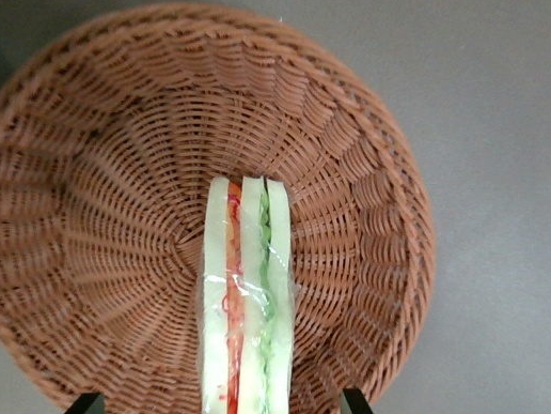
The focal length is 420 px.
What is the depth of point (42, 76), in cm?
23.0
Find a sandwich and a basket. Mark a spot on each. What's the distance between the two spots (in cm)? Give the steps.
Sandwich: pixel (245, 317), depth ≈ 21.7 cm
Basket: pixel (97, 210), depth ≈ 29.3 cm
Offset across the image ≈ 12.9 cm
Depth offset = 29.3 - 21.7 = 7.6 cm
Distance = sqrt(offset across the image^2 + depth offset^2) = sqrt(12.9^2 + 7.6^2) = 15.0 cm
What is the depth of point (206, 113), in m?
0.267
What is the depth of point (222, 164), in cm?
27.6
